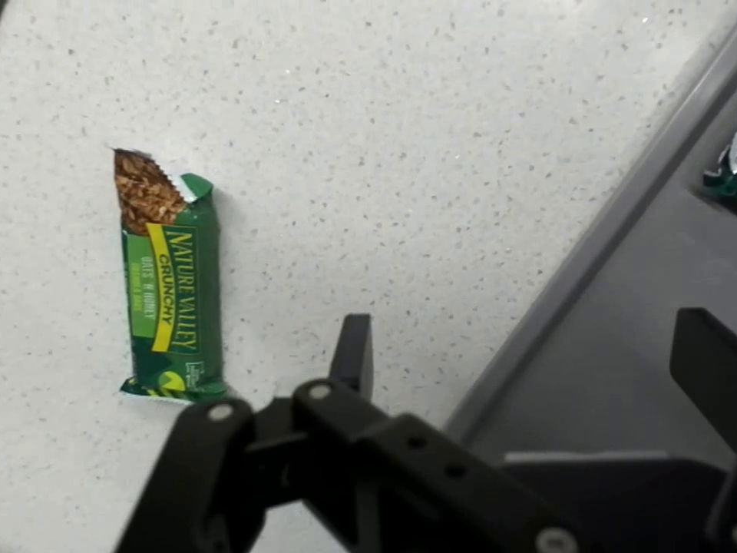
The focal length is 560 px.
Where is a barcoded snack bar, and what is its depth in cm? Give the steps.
Location: (164, 200)
Opposite edges: (167, 173), (174, 398)
Apparent size = √((174 − 167)² + (398 − 173)²) = 225 px
Physical size ≈ 11.5 cm
Distance from the camera = focal length × physical size ÷ apparent size = 560 × 11.5 ÷ 225 = 28.6 cm
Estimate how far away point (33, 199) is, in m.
0.294
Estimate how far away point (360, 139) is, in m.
0.271
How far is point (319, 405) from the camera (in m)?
0.108
